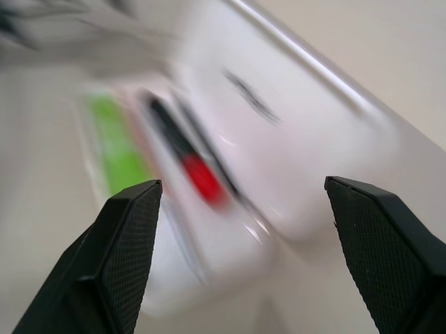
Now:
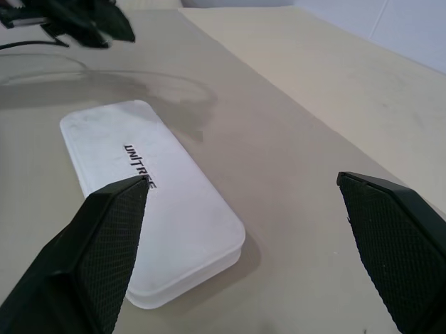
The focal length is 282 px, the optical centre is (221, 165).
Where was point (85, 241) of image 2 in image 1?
on the gripper
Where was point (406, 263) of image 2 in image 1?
on the gripper
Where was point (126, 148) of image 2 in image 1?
moved
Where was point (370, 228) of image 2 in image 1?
on the gripper
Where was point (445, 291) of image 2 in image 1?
on the gripper
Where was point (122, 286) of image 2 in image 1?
on the gripper
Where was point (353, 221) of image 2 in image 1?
on the gripper
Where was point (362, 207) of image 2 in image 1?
on the gripper
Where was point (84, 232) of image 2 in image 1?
on the gripper
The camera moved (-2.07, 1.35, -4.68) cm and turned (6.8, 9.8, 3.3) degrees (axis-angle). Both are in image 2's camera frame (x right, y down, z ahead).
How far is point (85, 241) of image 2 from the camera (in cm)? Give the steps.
Match in image 1: it moves with the camera, so can't triangulate
Depth ≈ 6.0 cm
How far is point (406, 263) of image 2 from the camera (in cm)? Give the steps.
Match in image 1: it moves with the camera, so can't triangulate
Depth ≈ 6.7 cm
